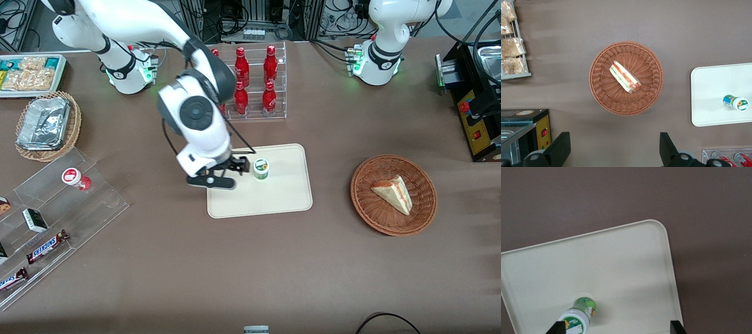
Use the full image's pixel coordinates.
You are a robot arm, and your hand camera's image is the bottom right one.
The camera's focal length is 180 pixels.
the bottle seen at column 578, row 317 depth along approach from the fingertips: 15.6 cm
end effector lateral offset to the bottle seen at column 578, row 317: 8.4 cm to the left
